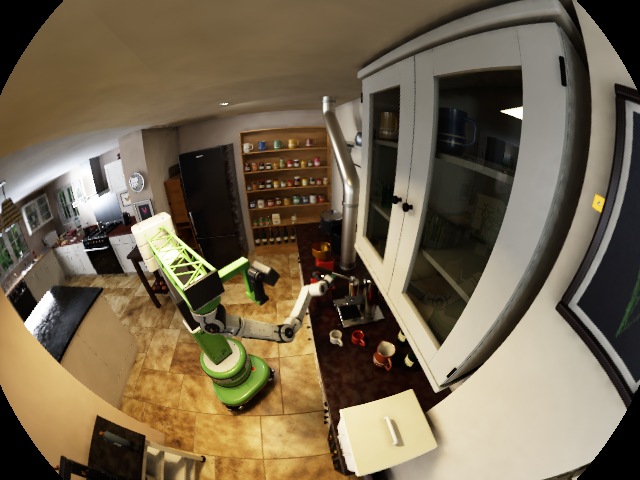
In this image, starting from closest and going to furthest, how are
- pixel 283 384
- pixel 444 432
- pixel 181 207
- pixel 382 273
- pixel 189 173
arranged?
pixel 444 432 < pixel 382 273 < pixel 283 384 < pixel 189 173 < pixel 181 207

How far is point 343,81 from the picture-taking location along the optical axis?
3.381ft

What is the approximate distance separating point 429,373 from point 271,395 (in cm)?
157.9

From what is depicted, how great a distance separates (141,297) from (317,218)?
3186mm

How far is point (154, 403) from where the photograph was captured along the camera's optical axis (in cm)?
115.2

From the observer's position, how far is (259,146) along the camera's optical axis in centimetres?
263.8

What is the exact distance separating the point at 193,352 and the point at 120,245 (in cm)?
238.5

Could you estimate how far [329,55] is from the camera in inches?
23.83

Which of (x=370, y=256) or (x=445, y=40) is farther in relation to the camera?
(x=370, y=256)

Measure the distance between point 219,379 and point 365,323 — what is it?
113.8 centimetres

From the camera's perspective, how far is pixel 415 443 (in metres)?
0.400

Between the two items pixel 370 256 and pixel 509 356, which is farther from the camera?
pixel 370 256

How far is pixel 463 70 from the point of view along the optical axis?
0.271 meters

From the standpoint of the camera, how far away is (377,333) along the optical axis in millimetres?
1145

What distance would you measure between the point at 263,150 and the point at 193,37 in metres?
2.503

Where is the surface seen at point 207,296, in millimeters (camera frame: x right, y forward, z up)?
(-383, 633, -192)

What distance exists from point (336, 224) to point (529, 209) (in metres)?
1.887

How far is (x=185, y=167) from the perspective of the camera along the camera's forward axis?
2134mm

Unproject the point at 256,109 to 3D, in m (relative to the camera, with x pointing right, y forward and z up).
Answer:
(-0.781, 2.181, 1.605)

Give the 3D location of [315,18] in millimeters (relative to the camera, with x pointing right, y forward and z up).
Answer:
(-11, 324, 560)

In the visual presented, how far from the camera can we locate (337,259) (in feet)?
6.007

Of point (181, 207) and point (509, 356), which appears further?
point (181, 207)

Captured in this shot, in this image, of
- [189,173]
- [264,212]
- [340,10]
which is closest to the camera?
[340,10]
